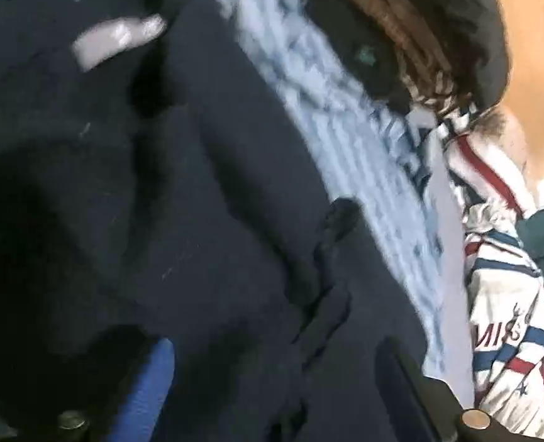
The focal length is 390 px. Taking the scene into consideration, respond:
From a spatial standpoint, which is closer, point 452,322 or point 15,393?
point 15,393

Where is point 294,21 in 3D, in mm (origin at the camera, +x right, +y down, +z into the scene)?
(23, -211, 369)

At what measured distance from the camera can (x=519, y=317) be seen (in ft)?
2.321

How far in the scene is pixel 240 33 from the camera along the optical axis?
29.7 cm

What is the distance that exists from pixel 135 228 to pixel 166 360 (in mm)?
68

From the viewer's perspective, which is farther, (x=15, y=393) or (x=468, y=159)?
(x=468, y=159)

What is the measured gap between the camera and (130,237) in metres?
0.151

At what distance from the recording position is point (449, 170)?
0.868m

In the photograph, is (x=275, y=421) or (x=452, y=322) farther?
(x=452, y=322)

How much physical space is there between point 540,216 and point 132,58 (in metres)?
1.374

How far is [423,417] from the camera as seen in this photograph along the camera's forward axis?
0.074 metres

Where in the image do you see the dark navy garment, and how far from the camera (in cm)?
(153, 200), 15.9 cm

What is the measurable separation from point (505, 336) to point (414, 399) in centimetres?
79.4

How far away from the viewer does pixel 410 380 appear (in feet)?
0.283

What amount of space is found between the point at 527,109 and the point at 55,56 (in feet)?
3.512

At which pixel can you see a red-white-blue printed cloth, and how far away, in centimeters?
(511, 301), 72.9 centimeters

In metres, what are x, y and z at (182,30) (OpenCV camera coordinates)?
(-0.050, -0.107, 0.194)

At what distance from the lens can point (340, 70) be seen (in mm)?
443

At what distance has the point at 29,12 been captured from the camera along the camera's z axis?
0.132 m
